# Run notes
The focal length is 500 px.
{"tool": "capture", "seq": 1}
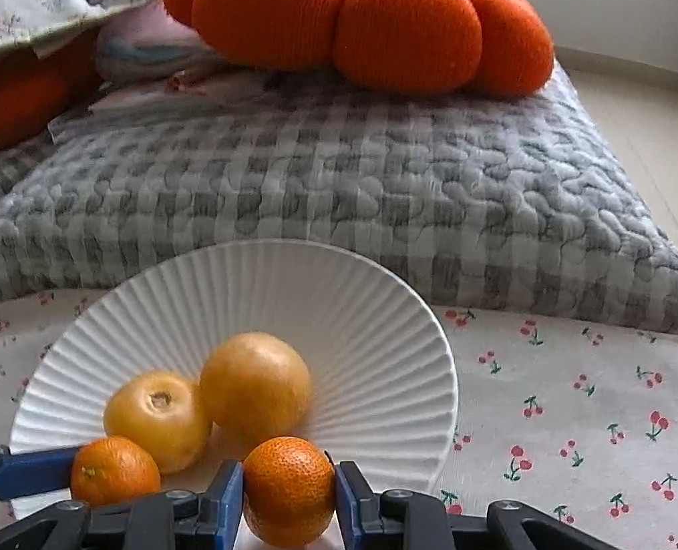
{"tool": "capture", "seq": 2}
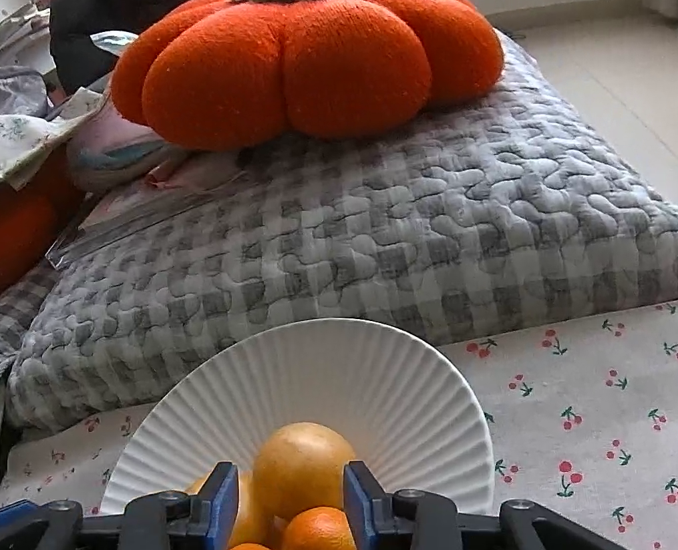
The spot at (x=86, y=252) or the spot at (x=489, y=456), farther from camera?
spot at (x=86, y=252)

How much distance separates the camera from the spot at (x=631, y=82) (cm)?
125.3

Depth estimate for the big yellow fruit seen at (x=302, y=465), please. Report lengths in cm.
20.9

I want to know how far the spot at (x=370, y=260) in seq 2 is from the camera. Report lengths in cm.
29.7

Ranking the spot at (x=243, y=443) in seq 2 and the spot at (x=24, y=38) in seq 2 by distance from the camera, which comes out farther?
spot at (x=24, y=38) in seq 2

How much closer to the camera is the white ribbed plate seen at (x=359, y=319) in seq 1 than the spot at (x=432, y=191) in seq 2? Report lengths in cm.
5.9

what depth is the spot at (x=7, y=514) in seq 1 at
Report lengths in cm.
20.2

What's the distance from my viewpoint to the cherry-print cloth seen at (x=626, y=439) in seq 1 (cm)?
21.3

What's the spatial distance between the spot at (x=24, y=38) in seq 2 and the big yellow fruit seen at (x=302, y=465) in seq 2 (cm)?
136.0

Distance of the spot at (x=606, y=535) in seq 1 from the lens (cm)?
17.6

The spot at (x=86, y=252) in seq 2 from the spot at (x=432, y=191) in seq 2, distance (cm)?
33.5

